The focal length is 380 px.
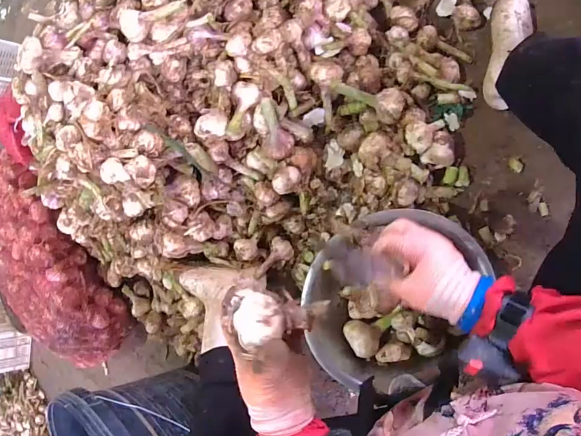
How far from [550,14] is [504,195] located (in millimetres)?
424

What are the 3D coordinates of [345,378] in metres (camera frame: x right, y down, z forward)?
(0.089, 0.276, 0.606)

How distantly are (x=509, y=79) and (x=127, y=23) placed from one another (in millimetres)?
632

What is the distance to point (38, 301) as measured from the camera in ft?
2.70

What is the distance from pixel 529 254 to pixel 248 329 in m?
0.54

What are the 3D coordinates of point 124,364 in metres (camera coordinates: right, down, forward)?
(-0.576, 0.512, 1.152)

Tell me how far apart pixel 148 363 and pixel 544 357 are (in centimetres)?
107.7

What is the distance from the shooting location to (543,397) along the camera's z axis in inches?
9.57

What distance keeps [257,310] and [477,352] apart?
8.47 inches

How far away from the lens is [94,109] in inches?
22.01

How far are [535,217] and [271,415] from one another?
553mm

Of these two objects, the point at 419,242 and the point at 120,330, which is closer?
the point at 419,242

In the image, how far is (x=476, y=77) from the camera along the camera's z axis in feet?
2.07

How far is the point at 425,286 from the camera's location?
0.36 meters

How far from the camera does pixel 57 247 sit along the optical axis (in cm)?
82.6

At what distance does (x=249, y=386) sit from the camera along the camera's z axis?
13.94 inches

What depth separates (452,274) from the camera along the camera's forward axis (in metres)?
0.36

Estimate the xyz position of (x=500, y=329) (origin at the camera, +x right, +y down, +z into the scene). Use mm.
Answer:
(203, 116, 323)

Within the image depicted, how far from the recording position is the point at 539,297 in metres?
0.31
